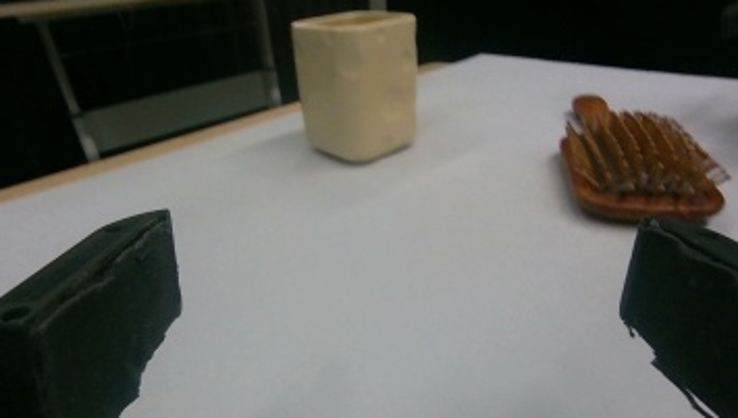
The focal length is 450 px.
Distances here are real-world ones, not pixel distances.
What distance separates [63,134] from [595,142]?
5.522ft

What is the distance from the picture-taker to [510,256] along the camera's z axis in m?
0.261

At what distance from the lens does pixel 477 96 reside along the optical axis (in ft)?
1.795

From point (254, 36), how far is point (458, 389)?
1918 millimetres

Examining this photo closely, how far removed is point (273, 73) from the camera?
183.5 centimetres

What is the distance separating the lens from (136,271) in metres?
0.074

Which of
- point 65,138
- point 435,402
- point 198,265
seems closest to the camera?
point 435,402

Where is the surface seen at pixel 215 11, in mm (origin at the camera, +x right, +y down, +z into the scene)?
(-604, -775, 1754)

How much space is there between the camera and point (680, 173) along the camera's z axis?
0.280m

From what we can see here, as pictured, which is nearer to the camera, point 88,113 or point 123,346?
point 123,346

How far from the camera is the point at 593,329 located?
208 millimetres

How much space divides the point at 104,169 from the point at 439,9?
131.3 centimetres

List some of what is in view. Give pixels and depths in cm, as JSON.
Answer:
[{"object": "cup", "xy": [354, 86], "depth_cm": 35.1}, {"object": "brush", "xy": [637, 165], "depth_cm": 28.8}]

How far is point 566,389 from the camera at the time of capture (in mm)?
181

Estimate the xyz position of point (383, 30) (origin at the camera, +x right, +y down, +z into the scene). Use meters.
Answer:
(0.011, -0.137, 0.345)

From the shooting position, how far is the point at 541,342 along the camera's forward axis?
203mm

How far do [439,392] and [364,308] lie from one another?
60 millimetres
